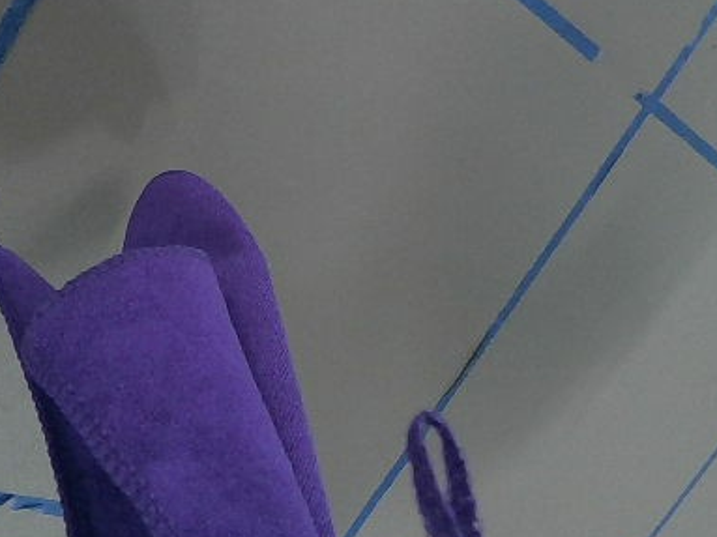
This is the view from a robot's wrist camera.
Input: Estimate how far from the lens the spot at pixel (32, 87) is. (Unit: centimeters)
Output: approximately 38.6 centimeters
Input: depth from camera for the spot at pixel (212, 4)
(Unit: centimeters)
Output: approximately 41.0 centimeters
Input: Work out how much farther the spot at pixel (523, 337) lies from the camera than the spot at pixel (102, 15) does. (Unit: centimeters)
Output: approximately 27.3 centimeters
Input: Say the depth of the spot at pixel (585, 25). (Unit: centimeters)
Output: approximately 53.8 centimeters
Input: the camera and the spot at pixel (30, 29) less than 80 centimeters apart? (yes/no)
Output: yes
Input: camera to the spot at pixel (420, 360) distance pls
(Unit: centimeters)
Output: approximately 61.5 centimeters
